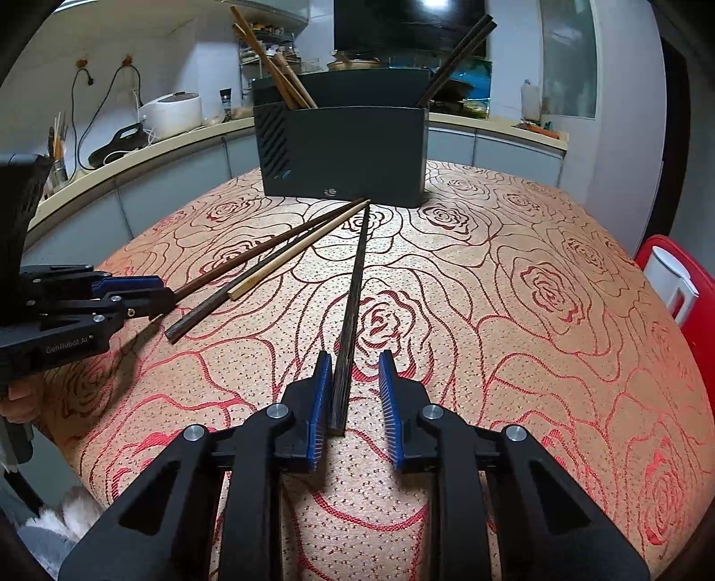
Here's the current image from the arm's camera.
From the look of it, the black chopstick located at (353, 295) is 173 millimeters from the camera.
Between the dark utensil holder located at (342, 154) and the orange rose-patterned cloth located at (514, 313), the distance is 239 millimeters.
The depth at the rice cooker located at (172, 114) is 748 millimeters.
Relative to the camera, the dark patterned chopstick located at (203, 310) sits at a depth of 159 millimeters.
The distance between the camera and the orange rose-patterned cloth located at (514, 313) comes out to 160 millimeters.
